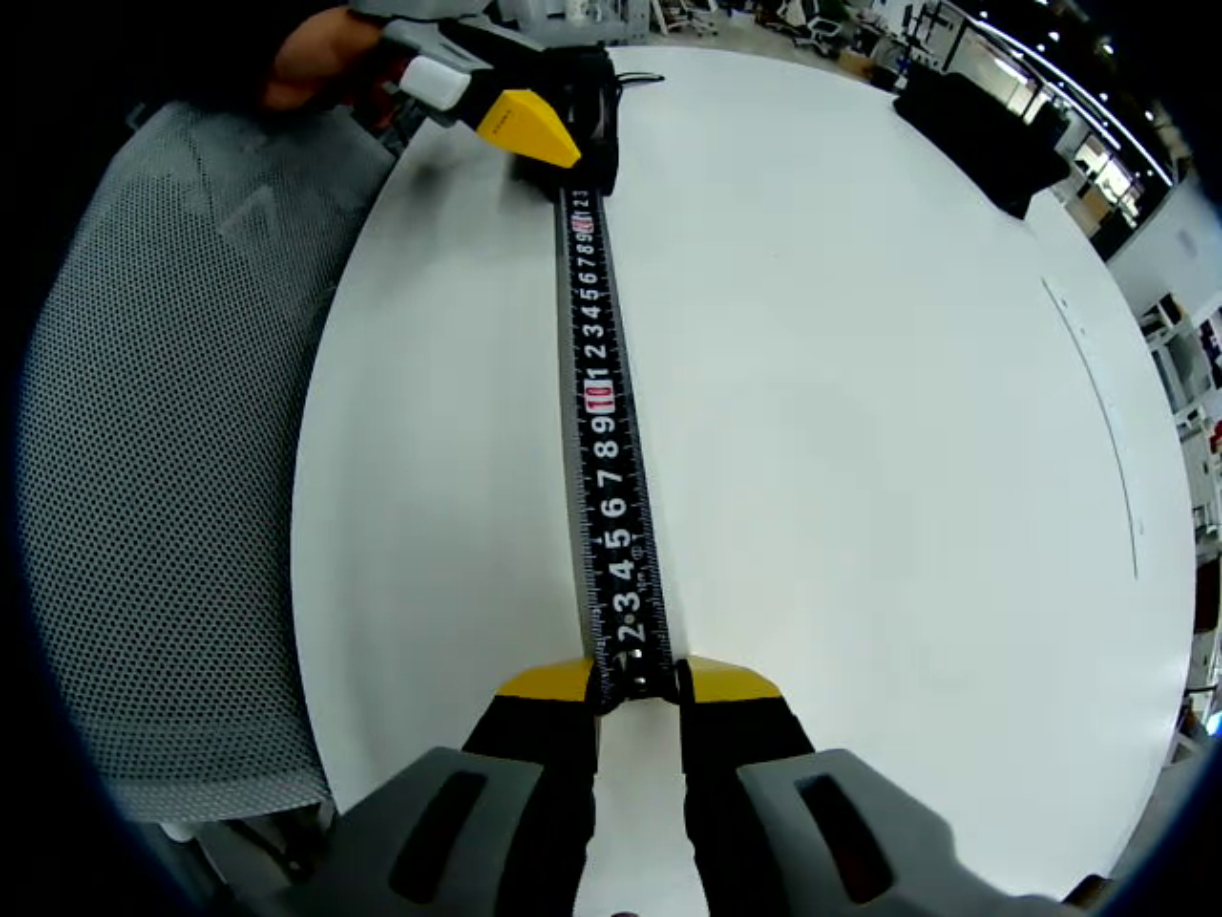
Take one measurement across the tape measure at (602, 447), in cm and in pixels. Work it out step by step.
True size ≈ 2.4 cm
Opposite edges: (566, 453), (640, 442)
Size in pixels = √((640 - 566)² + (453 - 442)²) = 75 px
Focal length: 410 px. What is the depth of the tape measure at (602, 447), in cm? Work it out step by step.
Depth = focal length · true size / size in pixels = 410 · 2.4 / 75 = 13.1 cm
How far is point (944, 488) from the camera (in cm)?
14.3
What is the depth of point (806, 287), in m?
0.171
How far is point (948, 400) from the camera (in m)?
0.155
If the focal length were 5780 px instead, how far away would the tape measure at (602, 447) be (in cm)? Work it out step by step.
Depth = focal length · true size / size in pixels = 5780 · 2.4 / 75 = 185.0 cm
